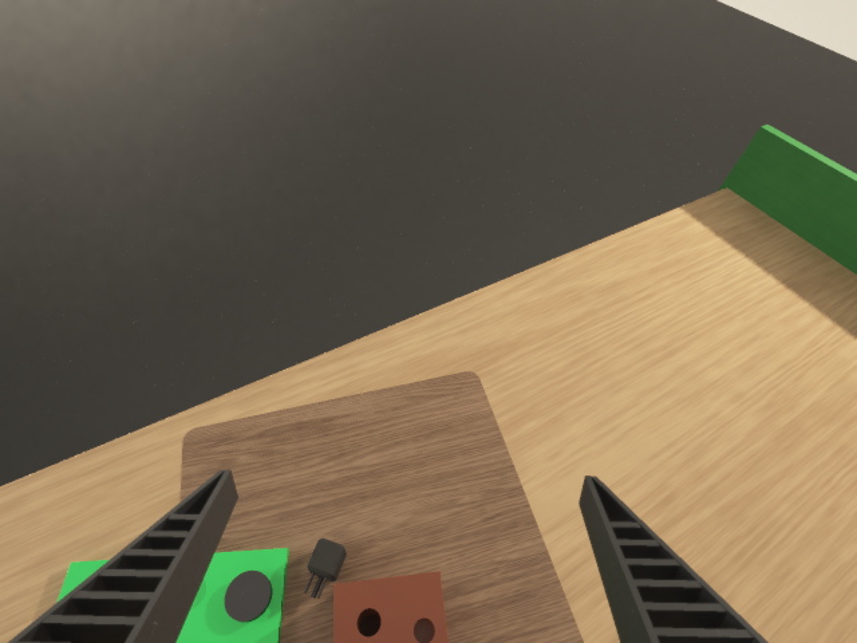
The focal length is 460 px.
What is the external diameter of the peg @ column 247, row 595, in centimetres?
4.0
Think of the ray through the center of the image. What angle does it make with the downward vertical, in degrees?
38
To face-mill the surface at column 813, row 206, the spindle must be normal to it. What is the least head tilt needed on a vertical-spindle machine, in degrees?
90
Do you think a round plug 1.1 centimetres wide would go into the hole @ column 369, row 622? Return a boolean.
True
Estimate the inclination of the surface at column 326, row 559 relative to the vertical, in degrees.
89
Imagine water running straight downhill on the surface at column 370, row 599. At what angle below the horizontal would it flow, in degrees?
0
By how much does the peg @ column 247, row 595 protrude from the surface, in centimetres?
0.8
